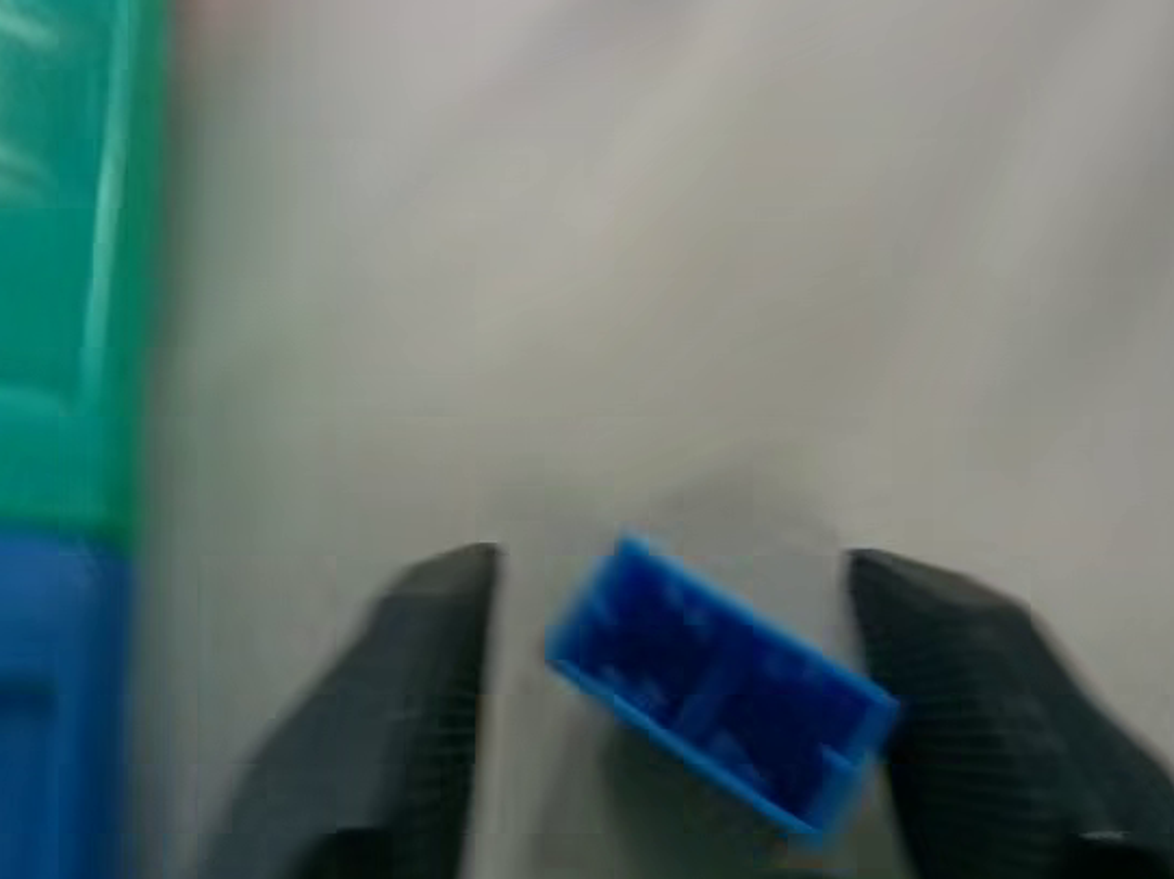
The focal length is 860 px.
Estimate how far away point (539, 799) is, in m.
0.103
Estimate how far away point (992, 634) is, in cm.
7.6
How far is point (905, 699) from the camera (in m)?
0.086
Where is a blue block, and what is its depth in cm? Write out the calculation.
Position in the image: (780, 725)
Edges: (584, 592), (862, 778)
Size in the image = √((862 - 584)² + (778 - 592)²) = 334 px
Real size ≈ 3.4 cm
Distance = focal length × real size / size in the image = 860 × 3.4 / 334 = 8.8 cm
